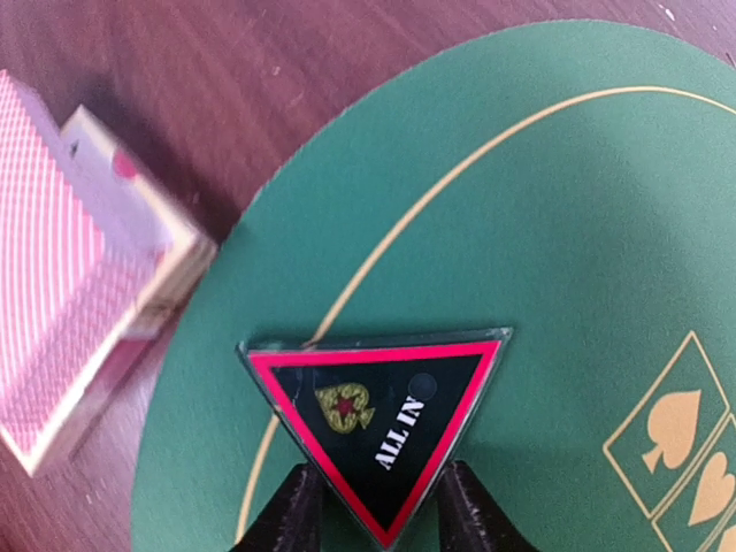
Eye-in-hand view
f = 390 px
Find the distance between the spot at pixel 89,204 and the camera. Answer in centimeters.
I'd estimate 7.1 centimeters.
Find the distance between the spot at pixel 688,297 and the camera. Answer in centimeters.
I'd estimate 10.8 centimeters.
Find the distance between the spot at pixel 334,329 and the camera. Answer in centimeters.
I'd estimate 10.1 centimeters.
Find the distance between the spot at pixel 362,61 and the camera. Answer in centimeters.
I'd estimate 11.6 centimeters.
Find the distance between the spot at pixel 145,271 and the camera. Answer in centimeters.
I'd estimate 8.1 centimeters.
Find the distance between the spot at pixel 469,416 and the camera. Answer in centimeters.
I'd estimate 9.3 centimeters.
